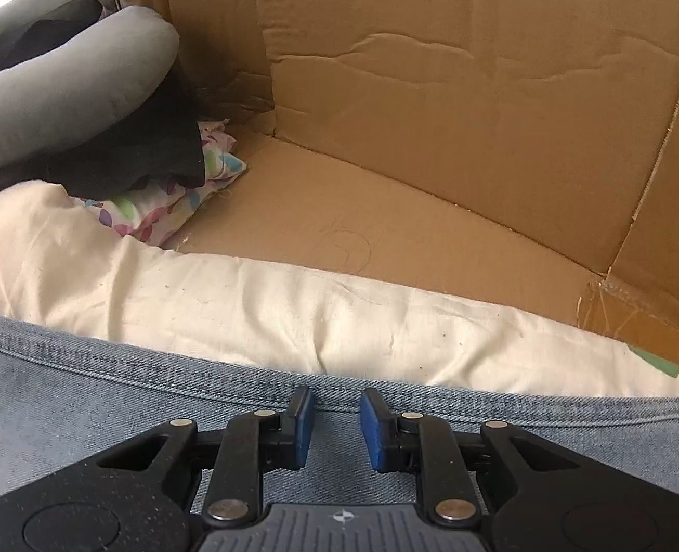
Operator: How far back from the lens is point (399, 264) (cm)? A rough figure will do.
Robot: approximately 24 centimeters
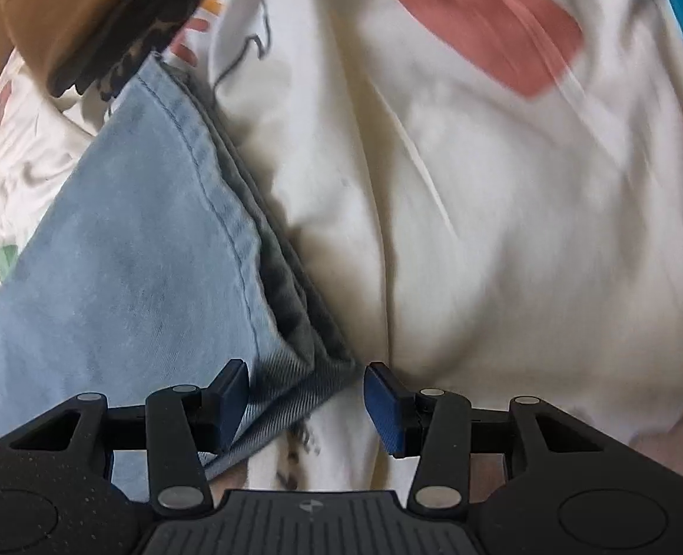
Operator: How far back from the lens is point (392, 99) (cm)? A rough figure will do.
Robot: approximately 17 centimeters
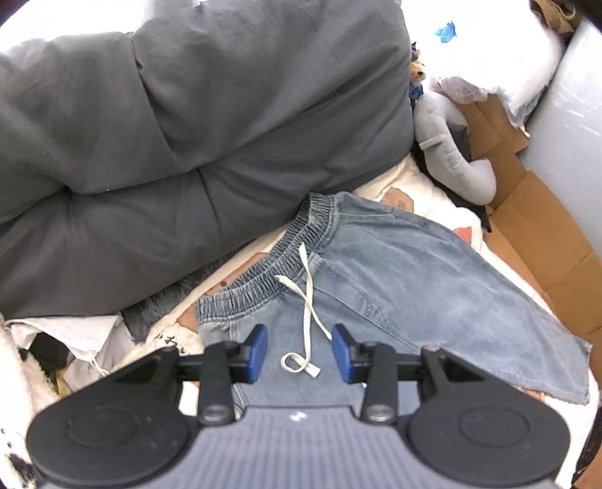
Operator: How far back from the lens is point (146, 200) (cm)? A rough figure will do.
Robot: approximately 30 centimeters
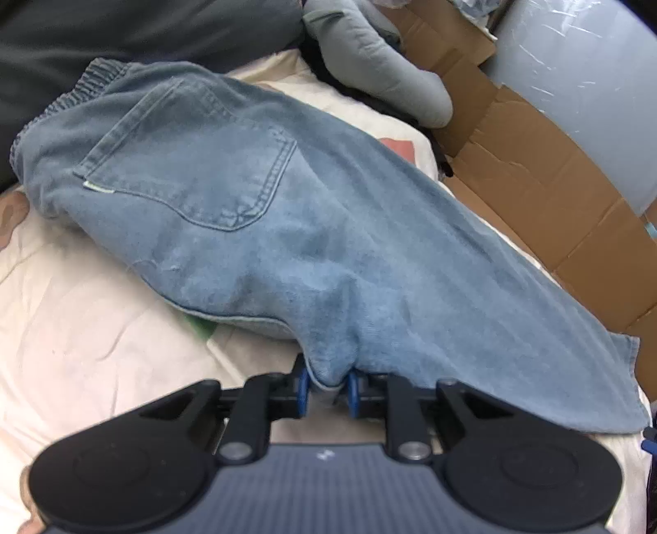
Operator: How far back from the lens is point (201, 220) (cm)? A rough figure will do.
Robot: approximately 17 centimeters
